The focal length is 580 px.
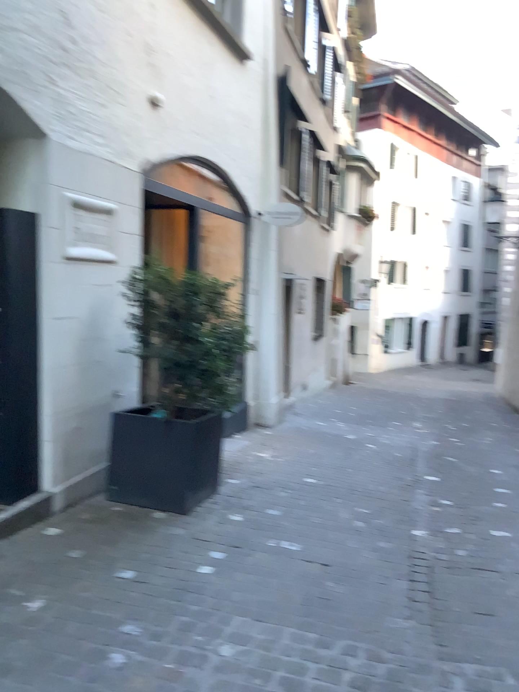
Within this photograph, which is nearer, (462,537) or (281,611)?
(281,611)

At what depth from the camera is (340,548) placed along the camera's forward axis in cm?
339

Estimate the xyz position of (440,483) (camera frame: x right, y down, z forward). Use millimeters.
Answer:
(1579, 1261, 4996)

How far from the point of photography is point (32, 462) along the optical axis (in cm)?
349

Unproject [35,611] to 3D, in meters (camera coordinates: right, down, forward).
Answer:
(-0.94, 1.15, 2.42)

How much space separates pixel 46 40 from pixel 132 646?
317 centimetres

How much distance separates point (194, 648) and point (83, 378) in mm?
2136

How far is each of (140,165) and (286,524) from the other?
2.72 meters

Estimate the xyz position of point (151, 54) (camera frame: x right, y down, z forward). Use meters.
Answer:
(-0.75, -2.00, 4.06)

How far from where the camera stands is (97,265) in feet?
12.7

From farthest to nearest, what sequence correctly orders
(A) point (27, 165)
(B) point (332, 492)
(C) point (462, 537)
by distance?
(B) point (332, 492), (C) point (462, 537), (A) point (27, 165)

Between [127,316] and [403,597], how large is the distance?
2468mm

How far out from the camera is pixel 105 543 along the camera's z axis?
3.17 metres

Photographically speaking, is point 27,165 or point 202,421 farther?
point 202,421

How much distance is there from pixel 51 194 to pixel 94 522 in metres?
1.98

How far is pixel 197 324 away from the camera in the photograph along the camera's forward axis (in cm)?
390

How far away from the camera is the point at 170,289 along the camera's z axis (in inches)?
153

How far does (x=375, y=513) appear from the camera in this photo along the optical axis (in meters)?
4.09

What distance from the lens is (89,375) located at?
3.94 m

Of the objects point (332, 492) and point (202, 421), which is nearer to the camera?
point (202, 421)

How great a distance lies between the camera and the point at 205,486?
3980 mm

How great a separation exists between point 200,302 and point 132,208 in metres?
0.91

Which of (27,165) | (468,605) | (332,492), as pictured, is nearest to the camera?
(468,605)
